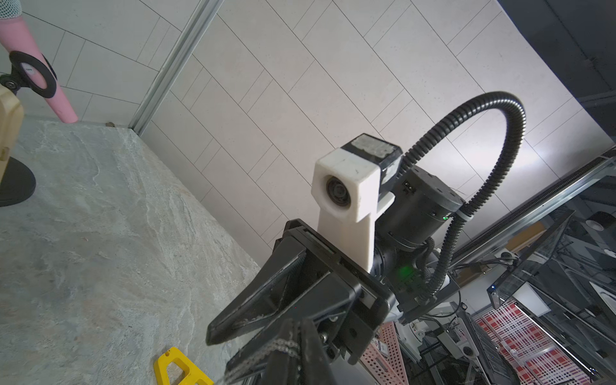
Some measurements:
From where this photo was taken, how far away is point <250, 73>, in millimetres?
About 633 millimetres from the camera.

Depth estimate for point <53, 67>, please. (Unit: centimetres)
Point <53, 67> sits about 45.3 centimetres away.

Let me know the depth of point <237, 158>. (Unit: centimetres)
About 70.0 centimetres.

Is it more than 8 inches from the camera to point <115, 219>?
Yes

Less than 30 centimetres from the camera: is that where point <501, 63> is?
No

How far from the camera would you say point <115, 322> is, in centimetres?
Roughly 34.9 centimetres from the viewpoint.

